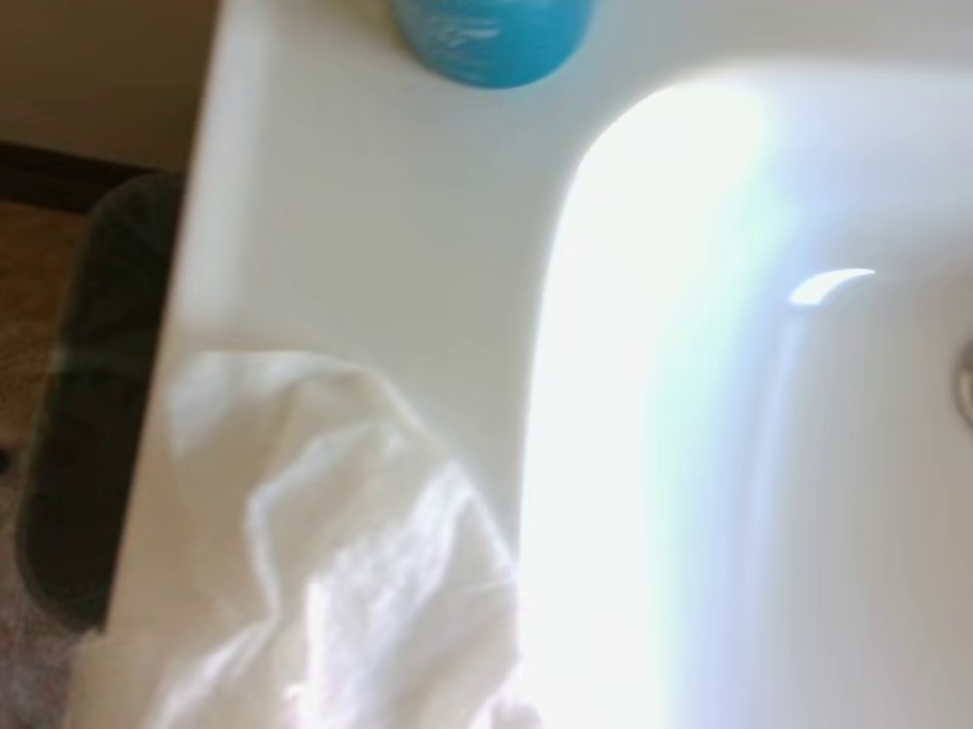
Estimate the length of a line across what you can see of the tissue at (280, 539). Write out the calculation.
True size ≈ 10.8 cm
Opposite edges: (123, 539), (499, 539)
Size in the image = 499 - 123 = 376 px
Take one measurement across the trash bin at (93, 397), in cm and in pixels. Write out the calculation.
True size ≈ 34.3 cm
Opposite edges: (52, 614), (135, 176)
Size in the image = √((135 - 52)² + (614 - 176)²) = 446 px
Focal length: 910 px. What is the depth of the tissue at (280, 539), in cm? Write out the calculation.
Depth = focal length · true size / size in the image = 910 · 10.8 / 376 = 26.1 cm
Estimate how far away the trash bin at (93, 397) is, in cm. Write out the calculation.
Depth = focal length · true size / size in the image = 910 · 34.3 / 446 = 70.0 cm
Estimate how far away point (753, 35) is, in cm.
29.3
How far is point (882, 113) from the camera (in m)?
0.306
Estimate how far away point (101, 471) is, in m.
0.782
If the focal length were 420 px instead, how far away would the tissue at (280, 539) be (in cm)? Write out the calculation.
Depth = focal length · true size / size in the image = 420 · 10.8 / 376 = 12.1 cm
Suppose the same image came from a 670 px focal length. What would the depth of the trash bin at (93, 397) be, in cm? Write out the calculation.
Depth = focal length · true size / size in the image = 670 · 34.3 / 446 = 51.5 cm
